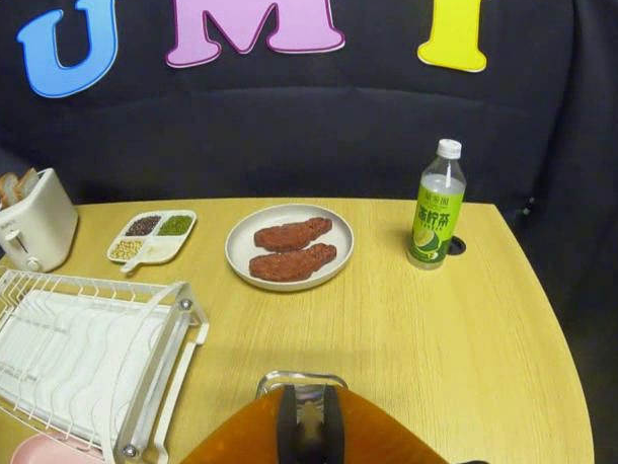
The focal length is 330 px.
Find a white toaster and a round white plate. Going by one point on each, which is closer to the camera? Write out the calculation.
White toaster: pixel (33, 222), depth ~ 43.5 cm
Round white plate: pixel (290, 247), depth ~ 50.3 cm
Compare the depths: 43.5 < 50.3
Closer to the camera: white toaster
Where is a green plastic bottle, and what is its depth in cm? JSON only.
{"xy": [438, 208], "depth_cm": 39.8}
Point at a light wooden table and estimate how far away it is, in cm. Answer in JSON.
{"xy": [446, 357], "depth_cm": 35.6}
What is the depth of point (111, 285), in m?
0.38
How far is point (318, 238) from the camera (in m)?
0.52
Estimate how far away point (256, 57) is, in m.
0.51
